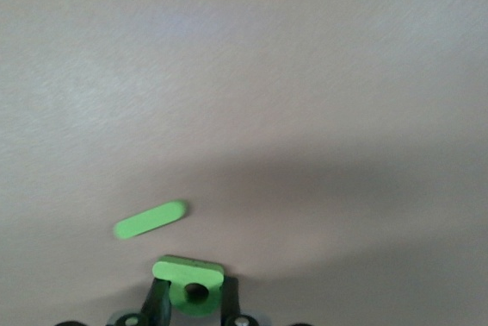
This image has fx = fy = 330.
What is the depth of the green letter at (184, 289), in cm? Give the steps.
True size ~ 2.3 cm
Edges: (181, 311), (190, 260)
Size in the image = sqrt((190 - 181)**2 + (311 - 260)**2) = 52 px
Depth = focal length * true size / size in the image = 330 * 2.3 / 52 = 14.6 cm
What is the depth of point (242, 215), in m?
0.156
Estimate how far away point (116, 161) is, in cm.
15.4
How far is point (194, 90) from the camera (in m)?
0.150
